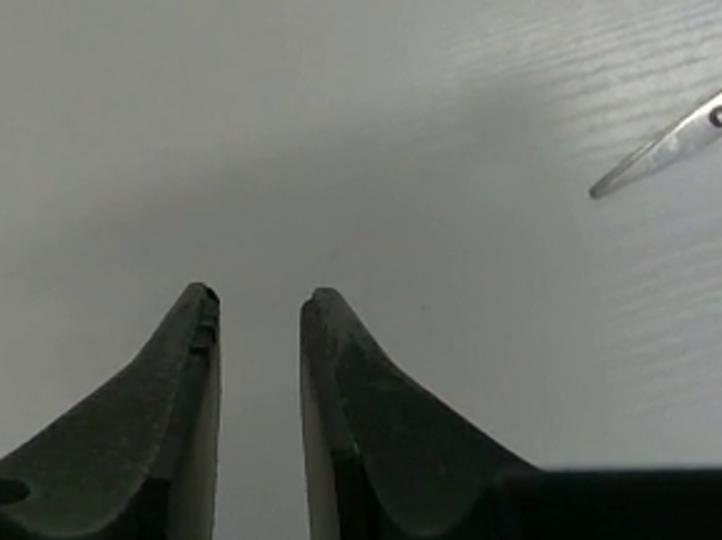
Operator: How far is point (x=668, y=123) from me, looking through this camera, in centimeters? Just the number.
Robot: 27.1
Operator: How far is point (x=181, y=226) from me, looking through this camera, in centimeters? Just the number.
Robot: 29.6
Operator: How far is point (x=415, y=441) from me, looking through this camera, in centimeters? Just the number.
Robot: 9.0
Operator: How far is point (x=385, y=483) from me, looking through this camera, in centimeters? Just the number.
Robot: 7.9
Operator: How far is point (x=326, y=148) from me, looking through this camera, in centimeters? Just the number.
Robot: 28.6
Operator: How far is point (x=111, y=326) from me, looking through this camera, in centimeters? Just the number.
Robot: 30.3
